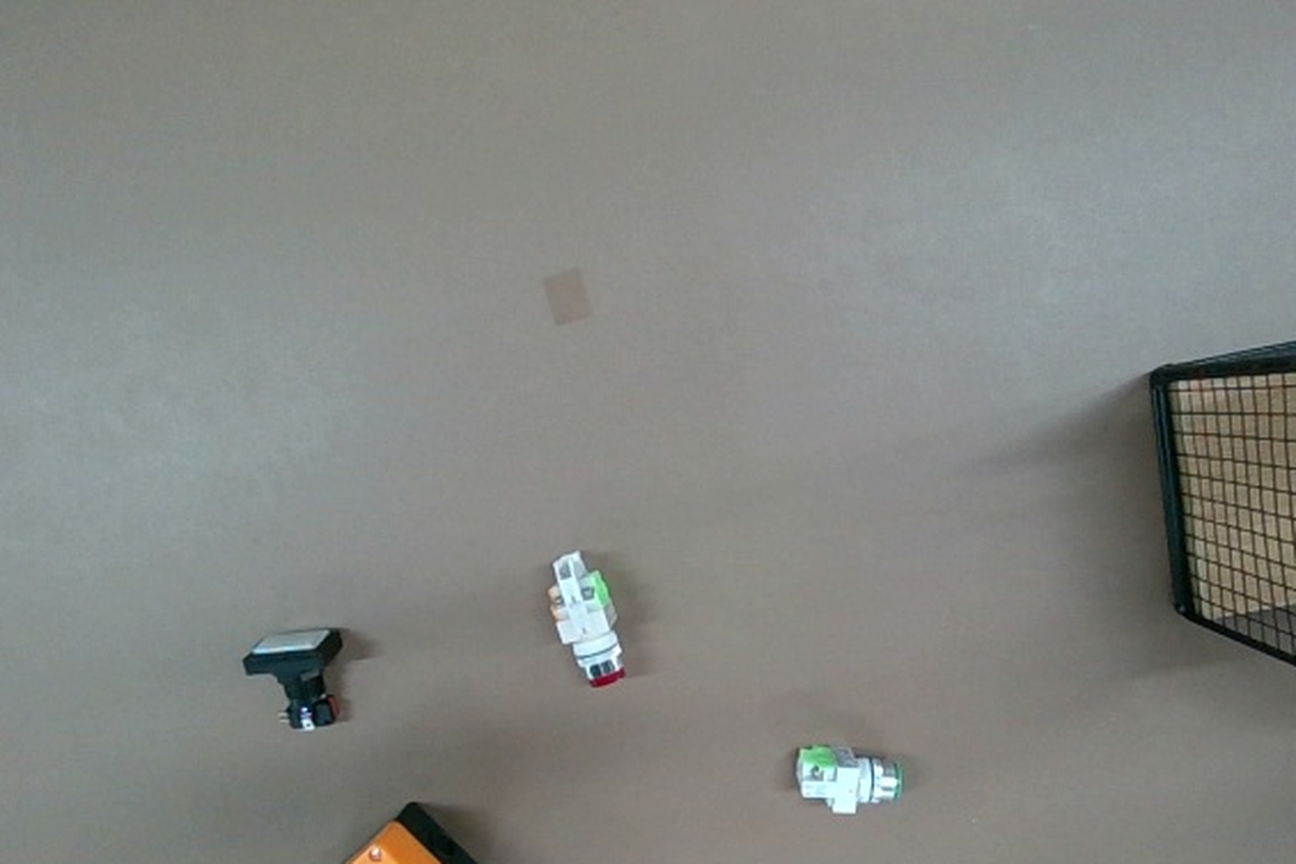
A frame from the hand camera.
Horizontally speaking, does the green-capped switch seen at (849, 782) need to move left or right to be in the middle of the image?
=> left
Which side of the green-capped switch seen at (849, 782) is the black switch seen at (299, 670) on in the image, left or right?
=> left
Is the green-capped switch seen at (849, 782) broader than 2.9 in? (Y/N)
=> N
